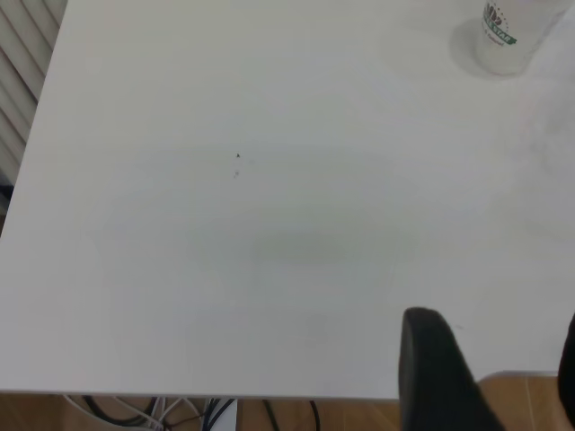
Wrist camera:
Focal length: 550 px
Locate the cup and estimate the distance from the camera (cm). Not visible? Then just say absent.
=> (x=507, y=36), 54.1 cm
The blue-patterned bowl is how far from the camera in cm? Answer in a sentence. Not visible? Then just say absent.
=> absent
What depth would a depth sensor at the camera report for the spot at pixel (x=340, y=209) in cm? Answer in a sentence.
=> The spot at pixel (x=340, y=209) sits 53.6 cm from the camera.
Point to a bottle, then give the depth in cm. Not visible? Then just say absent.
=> absent
The spot at pixel (x=295, y=39) is how far from the camera in cm? Answer in a sentence.
=> The picture puts the spot at pixel (x=295, y=39) at a depth of 62.3 cm.
